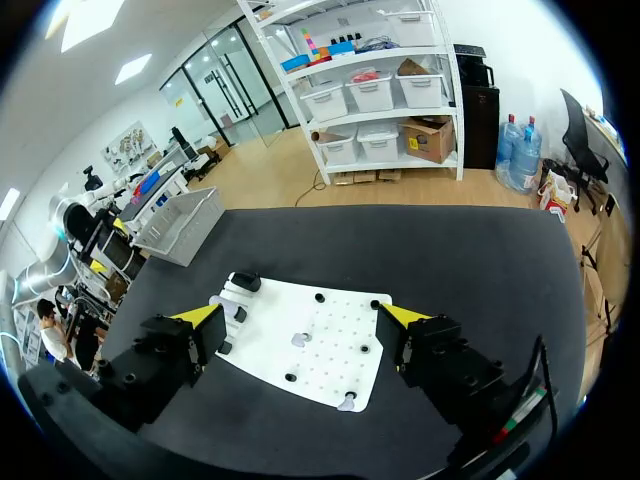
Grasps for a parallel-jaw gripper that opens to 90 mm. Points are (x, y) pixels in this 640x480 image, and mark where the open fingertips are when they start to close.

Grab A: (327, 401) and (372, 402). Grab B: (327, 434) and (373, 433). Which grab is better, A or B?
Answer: A

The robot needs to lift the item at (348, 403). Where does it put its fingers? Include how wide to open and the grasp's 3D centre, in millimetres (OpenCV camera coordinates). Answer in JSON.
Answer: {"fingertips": [[334, 398], [366, 402]], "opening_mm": 37, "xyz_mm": [48, 188, 178]}

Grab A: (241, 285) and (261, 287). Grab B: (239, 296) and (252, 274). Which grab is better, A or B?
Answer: B

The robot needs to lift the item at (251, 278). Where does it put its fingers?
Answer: [[233, 289], [271, 279]]

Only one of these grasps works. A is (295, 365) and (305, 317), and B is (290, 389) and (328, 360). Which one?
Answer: A

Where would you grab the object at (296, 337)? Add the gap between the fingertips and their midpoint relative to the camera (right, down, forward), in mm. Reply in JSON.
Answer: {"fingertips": [[287, 356], [324, 329]], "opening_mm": 62, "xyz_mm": [-2, 143, 247]}

